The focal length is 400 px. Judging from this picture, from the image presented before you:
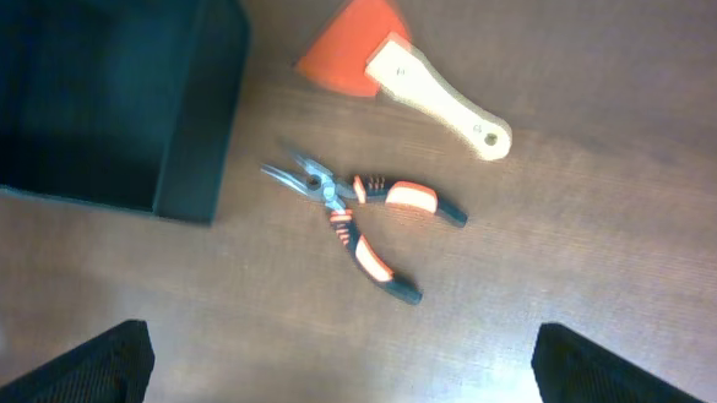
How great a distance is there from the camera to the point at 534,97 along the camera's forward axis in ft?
1.07

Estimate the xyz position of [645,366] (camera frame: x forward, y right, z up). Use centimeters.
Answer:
(29.8, 20.9, -12.1)

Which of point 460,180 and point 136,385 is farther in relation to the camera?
point 460,180

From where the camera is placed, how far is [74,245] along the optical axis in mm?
327

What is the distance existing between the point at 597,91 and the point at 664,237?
4.88 inches

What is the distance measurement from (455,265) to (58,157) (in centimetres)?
35.1

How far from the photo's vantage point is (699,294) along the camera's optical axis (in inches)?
11.94

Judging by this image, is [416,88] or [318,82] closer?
[416,88]

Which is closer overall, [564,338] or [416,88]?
[564,338]

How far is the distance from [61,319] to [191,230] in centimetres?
13.1

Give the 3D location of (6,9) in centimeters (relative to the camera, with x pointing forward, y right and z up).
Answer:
(31.3, -29.1, 15.9)

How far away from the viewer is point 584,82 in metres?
0.33

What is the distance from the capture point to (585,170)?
1.044 feet

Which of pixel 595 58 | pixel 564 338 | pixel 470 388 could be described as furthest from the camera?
pixel 595 58

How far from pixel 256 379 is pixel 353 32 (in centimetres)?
29.5

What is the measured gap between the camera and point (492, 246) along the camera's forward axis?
12.34 inches

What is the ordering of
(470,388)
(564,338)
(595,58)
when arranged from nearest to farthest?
1. (564,338)
2. (470,388)
3. (595,58)

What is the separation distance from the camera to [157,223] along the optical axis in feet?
1.07

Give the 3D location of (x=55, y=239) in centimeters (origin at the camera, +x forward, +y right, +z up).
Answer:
(32.9, -26.1, -3.3)

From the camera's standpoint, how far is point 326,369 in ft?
1.00

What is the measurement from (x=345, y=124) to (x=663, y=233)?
0.853 feet

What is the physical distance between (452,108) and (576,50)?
0.12 metres

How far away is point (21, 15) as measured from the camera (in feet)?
1.06
